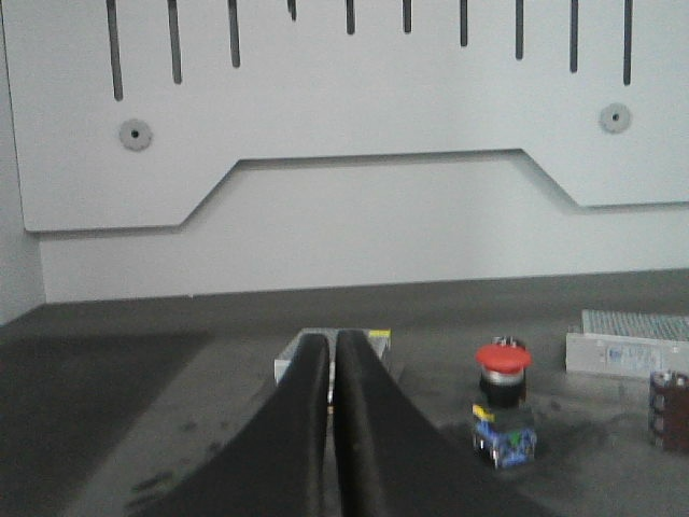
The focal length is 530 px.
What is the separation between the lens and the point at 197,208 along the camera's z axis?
0.955 m

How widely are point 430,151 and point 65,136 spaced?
62.4cm

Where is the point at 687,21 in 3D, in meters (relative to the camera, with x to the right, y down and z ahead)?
(0.631, -0.382, 0.952)

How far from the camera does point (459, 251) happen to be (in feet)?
3.296

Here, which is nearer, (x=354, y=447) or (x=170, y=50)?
(x=354, y=447)

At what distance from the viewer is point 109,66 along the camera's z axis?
0.886 meters

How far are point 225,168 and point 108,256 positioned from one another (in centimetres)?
26.8

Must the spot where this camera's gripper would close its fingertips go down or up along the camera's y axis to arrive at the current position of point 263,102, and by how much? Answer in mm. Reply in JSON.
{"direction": "up", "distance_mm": 257}

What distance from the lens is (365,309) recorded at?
0.820m

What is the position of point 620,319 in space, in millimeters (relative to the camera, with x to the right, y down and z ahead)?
(314, 92, 587)

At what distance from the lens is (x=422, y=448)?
74mm

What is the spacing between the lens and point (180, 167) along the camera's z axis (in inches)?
36.09

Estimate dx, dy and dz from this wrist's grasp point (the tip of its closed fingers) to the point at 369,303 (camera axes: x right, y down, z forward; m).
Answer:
(0.059, 0.081, 0.744)

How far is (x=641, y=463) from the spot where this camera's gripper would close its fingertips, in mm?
360

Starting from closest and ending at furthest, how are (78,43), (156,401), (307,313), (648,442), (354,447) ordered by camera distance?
(354,447) → (648,442) → (156,401) → (307,313) → (78,43)

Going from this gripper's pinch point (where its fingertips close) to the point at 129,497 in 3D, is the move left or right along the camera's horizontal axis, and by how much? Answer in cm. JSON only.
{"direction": "left", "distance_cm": 13.8}

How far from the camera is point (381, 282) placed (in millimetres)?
1001

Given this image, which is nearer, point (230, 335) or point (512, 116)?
point (230, 335)

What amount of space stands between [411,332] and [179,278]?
0.470m

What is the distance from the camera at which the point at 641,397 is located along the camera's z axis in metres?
0.483

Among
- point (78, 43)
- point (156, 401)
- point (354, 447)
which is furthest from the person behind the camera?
point (78, 43)

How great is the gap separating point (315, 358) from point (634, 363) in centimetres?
52.2

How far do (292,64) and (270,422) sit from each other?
889mm

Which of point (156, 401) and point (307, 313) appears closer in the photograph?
point (156, 401)

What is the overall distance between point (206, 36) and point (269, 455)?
3.018 feet

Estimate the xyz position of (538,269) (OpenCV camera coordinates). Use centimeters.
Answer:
(39.3, 6.6, 102.3)

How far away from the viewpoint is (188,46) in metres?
0.892
